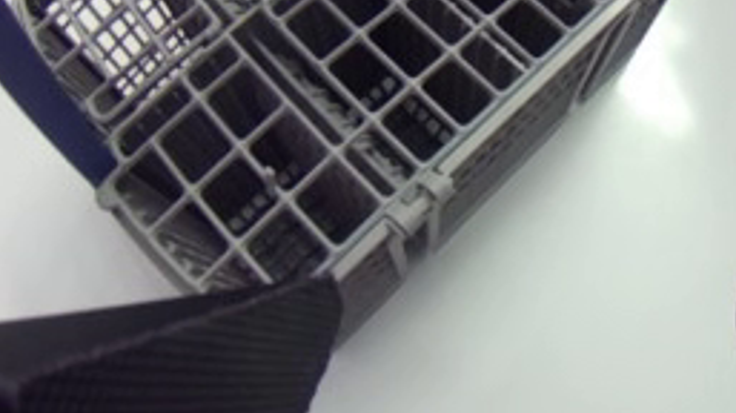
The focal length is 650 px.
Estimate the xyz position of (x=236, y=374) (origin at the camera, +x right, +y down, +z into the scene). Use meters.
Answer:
(-0.018, 0.022, 0.081)

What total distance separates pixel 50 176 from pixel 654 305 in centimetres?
29.9

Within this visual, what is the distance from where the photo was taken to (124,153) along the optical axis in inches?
6.72

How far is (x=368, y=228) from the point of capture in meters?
0.162

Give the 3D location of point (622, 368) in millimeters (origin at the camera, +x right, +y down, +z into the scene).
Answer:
(106, 72, 258)

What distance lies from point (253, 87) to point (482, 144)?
0.068 m

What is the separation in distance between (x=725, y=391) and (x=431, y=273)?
14.2 centimetres

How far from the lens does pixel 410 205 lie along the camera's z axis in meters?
0.162

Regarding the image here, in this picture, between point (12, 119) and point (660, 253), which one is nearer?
point (660, 253)

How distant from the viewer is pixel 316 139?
0.169 metres

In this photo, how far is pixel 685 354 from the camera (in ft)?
0.840

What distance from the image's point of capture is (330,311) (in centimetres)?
10.9

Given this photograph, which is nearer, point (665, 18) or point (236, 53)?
point (236, 53)

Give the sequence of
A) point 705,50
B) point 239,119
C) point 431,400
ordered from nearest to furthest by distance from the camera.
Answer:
1. point 239,119
2. point 431,400
3. point 705,50

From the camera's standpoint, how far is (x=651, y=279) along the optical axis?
26.6 cm

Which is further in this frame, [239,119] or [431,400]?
[431,400]

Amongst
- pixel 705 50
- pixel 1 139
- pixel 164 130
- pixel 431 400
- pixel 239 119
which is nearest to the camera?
pixel 164 130

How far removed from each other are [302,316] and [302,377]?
0.033 feet

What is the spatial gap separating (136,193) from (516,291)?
6.53 inches

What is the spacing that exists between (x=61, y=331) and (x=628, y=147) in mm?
270

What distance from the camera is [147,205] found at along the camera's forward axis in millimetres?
174

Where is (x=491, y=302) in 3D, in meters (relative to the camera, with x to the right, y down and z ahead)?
(0.051, 0.041, 0.272)

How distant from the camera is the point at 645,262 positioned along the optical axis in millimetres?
268
